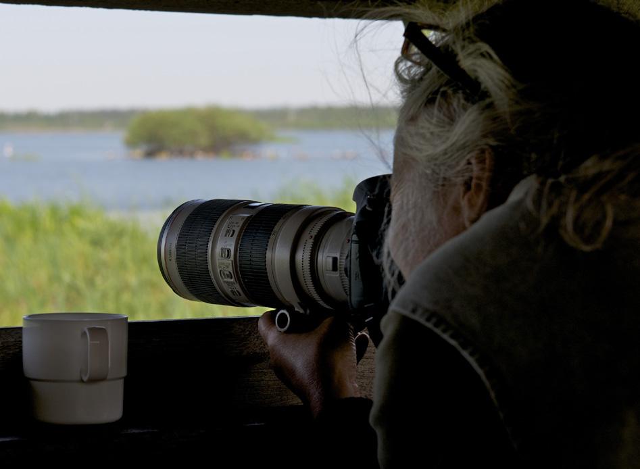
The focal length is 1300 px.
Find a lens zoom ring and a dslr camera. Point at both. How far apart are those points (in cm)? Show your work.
Lens zoom ring: at (200, 249), depth ≈ 117.3 cm
Dslr camera: at (283, 257), depth ≈ 112.4 cm
Offset in the image plane ≈ 7.6 cm
Depth offset = 117.3 - 112.4 = 4.9 cm
Straight-line distance = sqrt(offset in the image plane^2 + depth offset^2) = sqrt(7.6^2 + 4.9^2) = 9.0 cm
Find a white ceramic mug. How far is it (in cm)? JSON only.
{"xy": [75, 365], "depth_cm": 106.1}
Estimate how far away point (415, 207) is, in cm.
93.5
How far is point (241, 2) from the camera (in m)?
1.156
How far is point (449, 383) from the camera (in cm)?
82.9
